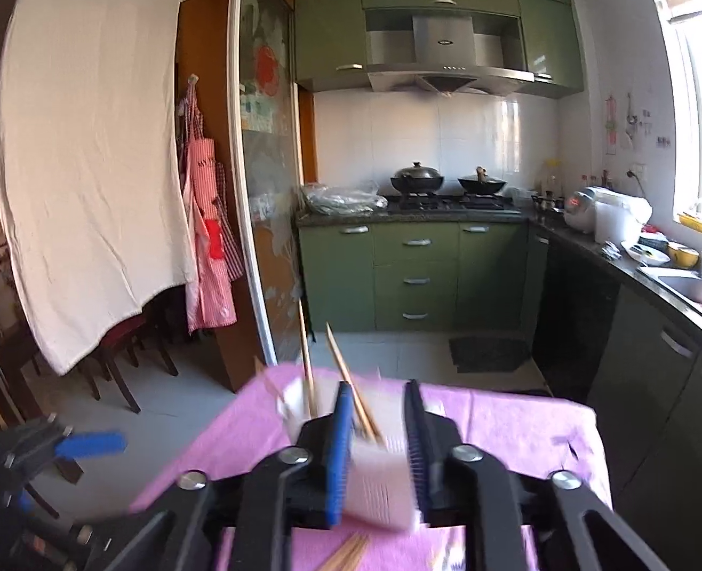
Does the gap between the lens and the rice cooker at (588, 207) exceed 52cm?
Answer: yes
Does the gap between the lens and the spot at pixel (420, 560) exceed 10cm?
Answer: yes
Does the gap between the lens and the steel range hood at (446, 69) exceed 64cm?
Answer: yes
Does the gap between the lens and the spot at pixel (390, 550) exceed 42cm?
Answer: no
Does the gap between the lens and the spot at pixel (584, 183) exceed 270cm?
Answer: no
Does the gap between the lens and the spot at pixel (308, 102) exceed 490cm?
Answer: no
